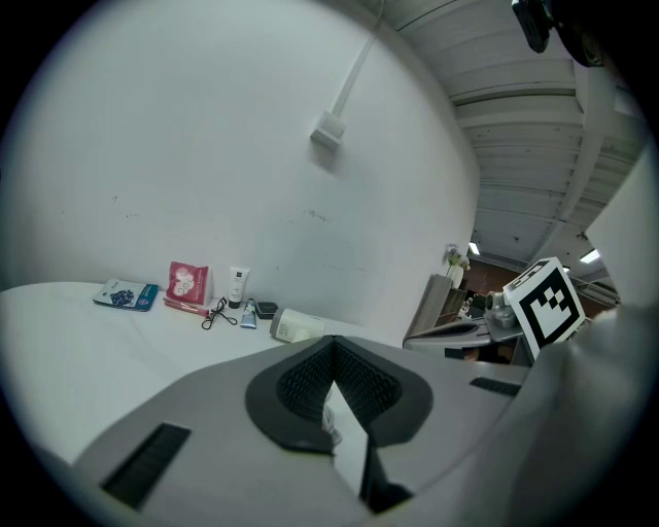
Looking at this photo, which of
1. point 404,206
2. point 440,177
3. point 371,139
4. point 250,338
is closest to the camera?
point 250,338

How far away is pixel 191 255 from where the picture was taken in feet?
1.043

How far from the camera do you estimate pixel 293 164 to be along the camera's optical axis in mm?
393

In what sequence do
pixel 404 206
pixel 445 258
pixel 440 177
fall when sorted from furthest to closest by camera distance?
1. pixel 445 258
2. pixel 440 177
3. pixel 404 206

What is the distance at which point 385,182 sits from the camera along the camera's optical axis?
57.7cm

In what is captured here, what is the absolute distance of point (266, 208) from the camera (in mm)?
390

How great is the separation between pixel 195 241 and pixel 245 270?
15.2cm

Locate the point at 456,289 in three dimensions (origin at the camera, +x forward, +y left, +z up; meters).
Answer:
(1.073, -1.051, -0.231)

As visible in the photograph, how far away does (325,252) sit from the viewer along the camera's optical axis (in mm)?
519

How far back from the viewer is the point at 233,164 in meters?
0.317

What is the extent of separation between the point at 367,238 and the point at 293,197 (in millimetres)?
320

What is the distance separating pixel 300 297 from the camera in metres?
0.509

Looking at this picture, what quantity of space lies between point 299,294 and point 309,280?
0.059 metres

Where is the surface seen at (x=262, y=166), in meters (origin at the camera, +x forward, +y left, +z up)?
(0.354, 0.180, 0.255)

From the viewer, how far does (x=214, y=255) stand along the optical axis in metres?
0.351

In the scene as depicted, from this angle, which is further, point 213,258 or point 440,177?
point 440,177

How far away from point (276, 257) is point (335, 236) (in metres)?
0.207

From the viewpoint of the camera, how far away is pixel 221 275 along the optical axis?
371 millimetres

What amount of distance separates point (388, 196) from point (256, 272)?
0.580m

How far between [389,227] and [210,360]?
0.722 m

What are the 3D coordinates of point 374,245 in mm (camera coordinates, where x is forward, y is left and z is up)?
(627, -183, 69)

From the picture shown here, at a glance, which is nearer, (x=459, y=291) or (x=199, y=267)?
(x=199, y=267)
